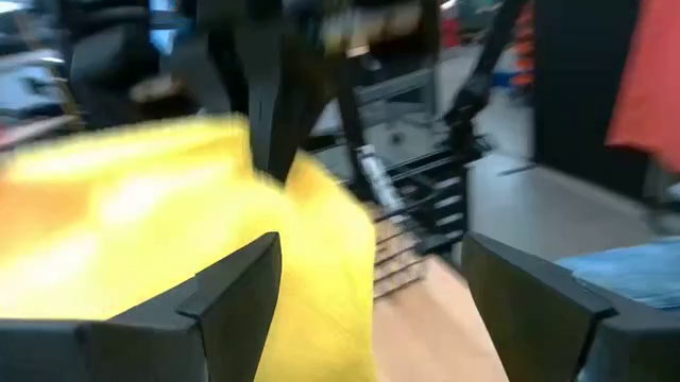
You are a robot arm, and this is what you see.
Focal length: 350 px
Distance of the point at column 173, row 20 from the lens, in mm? 177 millimeters
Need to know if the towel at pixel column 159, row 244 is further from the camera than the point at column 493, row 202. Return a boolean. false
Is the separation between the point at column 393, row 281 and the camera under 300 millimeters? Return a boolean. false
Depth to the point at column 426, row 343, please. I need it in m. 0.355 meters
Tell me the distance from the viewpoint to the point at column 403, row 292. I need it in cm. 42.9 centimeters
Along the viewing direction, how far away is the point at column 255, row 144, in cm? 15.9 centimeters
